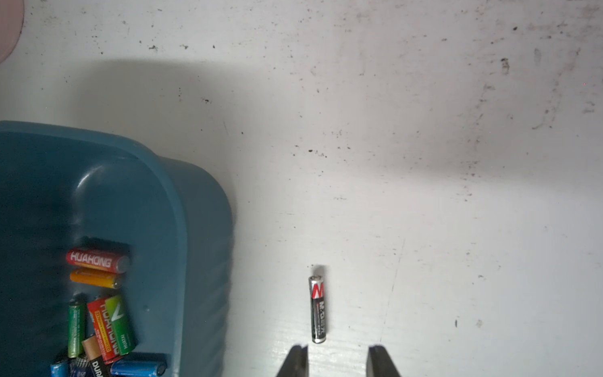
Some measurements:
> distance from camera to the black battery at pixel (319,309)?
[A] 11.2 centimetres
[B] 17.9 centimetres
B
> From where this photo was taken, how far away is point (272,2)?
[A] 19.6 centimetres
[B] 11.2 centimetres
A
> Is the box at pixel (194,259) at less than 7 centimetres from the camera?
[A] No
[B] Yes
A
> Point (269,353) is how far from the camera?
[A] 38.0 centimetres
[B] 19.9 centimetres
B
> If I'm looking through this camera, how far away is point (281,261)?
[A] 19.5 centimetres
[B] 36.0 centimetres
A
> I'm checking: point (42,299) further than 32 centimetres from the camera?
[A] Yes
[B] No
B
